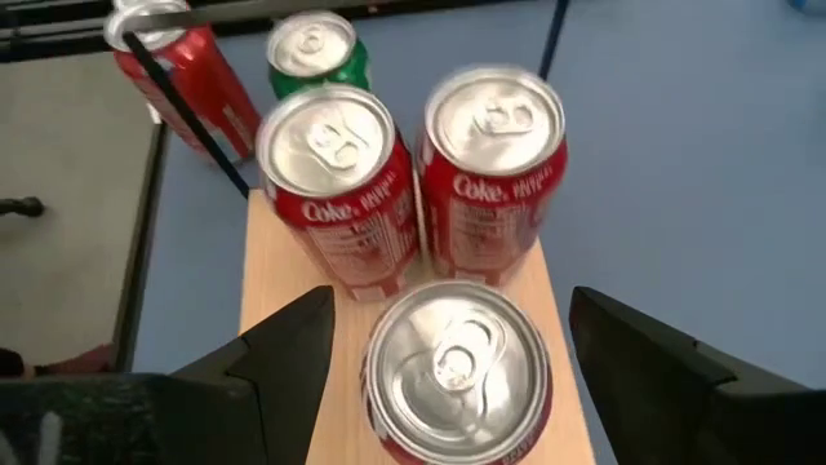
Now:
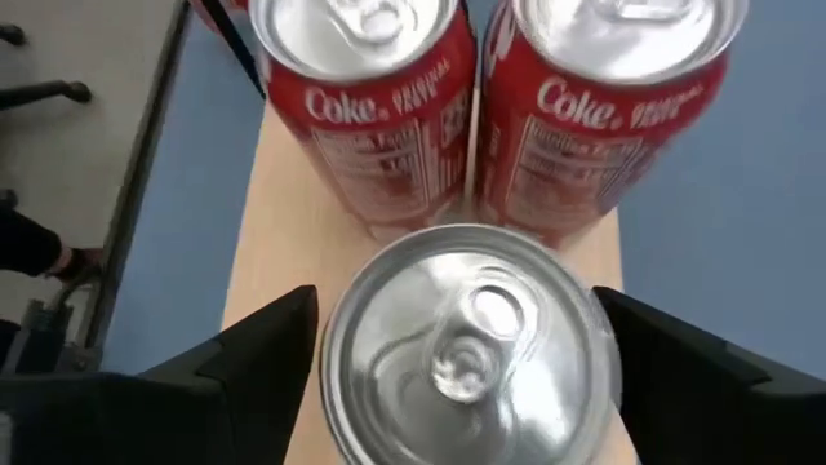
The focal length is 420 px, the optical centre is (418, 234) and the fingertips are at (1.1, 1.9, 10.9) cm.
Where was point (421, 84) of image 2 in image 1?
[378, 189]
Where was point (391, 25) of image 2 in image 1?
[354, 155]
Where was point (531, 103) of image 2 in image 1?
[452, 191]
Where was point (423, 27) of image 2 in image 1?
[375, 154]
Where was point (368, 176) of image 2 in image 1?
[349, 253]
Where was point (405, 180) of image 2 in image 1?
[376, 251]
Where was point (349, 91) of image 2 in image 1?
[331, 201]
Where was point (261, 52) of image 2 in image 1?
[268, 182]
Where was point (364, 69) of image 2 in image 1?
[340, 186]
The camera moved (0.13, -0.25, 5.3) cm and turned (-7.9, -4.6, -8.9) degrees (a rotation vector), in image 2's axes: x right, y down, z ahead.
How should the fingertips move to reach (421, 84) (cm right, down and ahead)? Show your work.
Same point in image 1: (378, 189)
Lens distortion: small
Corrected for the turn = (378, 189) rotated by (7.9, 4.6, 8.9) degrees = (423, 126)
Disparity in y = 126 − 84 = 42 px
Pixels from centre = 126 − 234 = -108 px
Depth = (focal length × move down − pixels from centre × move ahead) / disparity = (420 × (-0.25) − (-108) × 5.3) / 42 = (-105 − (-572.4)) / 42 = 467.4 / 42 = 11.1 cm
Right of the camera = (x − centre x) × depth / focal length = (421 − 418) × 11.1 / 420 = 0.1 cm
Down from the camera = (y − centre y) × depth / focal length = (84 − 234) × 11.1 / 420 = -4.0 cm
Offset = (right, down, depth) − fingertips = (0.1, -4.0, 11.1) − (1.1, 1.9, 10.9) = (-1.0, -5.9, 0.2) cm
Between the fingers? no
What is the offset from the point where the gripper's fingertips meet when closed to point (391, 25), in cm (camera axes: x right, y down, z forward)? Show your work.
Same point in image 1: (354, 155)
Lens distortion: small
Corrected for the turn = (354, 155) rotated by (7.9, 4.6, 8.9) degrees = (404, 87)
Disparity in y = 87 − 25 = 62 px
Pixels from centre = 87 − 234 = -147 px
Depth = (focal length × move down − pixels from centre × move ahead) / disparity = (420 × (-0.25) − (-147) × 5.3) / 62 = (-105 − (-779.1)) / 62 = 674.1 / 62 = 10.9 cm
Right of the camera = (x − centre x) × depth / focal length = (391 − 418) × 10.9 / 420 = -0.7 cm
Down from the camera = (y − centre y) × depth / focal length = (25 − 234) × 10.9 / 420 = -5.4 cm
Offset = (right, down, depth) − fingertips = (-0.7, -5.4, 10.9) − (1.1, 1.9, 10.9) = (-1.8, -7.3, 0.0) cm
Between the fingers? no
